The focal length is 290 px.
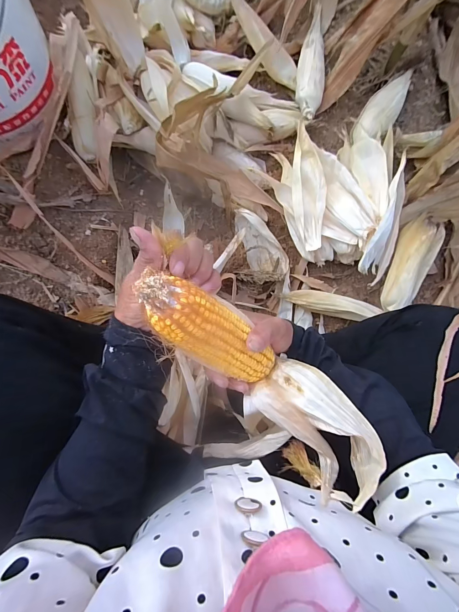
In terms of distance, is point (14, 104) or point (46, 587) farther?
point (14, 104)

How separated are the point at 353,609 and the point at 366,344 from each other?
1.041ft

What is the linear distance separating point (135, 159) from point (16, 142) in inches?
8.73

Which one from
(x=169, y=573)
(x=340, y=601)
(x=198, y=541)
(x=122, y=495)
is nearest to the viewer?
(x=340, y=601)

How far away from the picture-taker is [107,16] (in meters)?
0.51

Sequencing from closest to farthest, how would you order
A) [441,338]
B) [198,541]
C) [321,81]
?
[198,541] → [441,338] → [321,81]

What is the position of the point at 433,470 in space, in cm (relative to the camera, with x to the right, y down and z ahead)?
(19.4, 15.7, 27.2)

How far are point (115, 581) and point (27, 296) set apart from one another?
56.0cm

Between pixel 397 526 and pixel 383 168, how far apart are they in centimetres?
52.5

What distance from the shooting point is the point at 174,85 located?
539 millimetres

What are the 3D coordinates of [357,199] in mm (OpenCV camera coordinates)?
(226, -187, 502)

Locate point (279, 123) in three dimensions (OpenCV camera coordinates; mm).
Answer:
(101, -373, 582)

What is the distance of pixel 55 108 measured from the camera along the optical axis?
0.53m

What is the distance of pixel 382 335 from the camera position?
379 millimetres

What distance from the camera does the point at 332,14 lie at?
0.61 metres

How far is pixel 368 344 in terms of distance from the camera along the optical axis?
389 mm

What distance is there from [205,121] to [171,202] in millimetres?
164

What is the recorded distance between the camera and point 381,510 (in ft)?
0.86

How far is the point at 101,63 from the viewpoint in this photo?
55.7cm

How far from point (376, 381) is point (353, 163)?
40.1cm

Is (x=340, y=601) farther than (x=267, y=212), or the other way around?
(x=267, y=212)

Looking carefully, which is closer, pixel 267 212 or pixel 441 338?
pixel 441 338

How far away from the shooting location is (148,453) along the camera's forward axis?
30.0 centimetres
